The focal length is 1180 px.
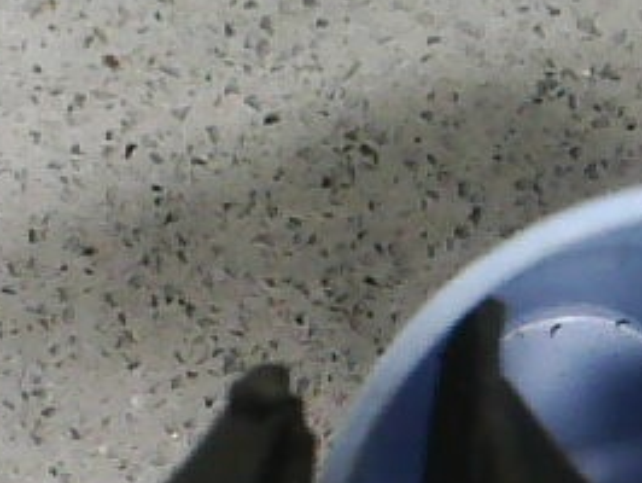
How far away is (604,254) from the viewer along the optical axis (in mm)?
173

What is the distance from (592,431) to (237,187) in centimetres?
7.5

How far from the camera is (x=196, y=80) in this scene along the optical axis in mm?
213

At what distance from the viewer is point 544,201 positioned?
0.208 meters

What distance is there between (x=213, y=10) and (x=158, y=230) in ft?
0.134

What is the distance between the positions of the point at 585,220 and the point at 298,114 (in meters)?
0.092

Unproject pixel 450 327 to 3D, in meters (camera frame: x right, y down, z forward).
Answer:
(0.013, 0.009, 0.121)

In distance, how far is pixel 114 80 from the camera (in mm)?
214

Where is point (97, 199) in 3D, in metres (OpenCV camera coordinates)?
(-0.040, -0.008, 0.214)

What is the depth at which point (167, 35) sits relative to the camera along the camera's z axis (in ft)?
0.701

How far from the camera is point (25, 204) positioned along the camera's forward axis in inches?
8.45

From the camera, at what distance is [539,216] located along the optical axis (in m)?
0.207

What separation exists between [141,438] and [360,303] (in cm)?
4.5

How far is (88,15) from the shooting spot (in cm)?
21.5

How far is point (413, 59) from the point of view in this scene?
210 mm

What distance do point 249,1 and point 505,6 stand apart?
0.046 metres

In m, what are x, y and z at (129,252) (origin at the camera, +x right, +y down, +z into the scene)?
(-0.034, 0.002, 0.213)

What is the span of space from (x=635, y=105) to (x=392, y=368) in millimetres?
111
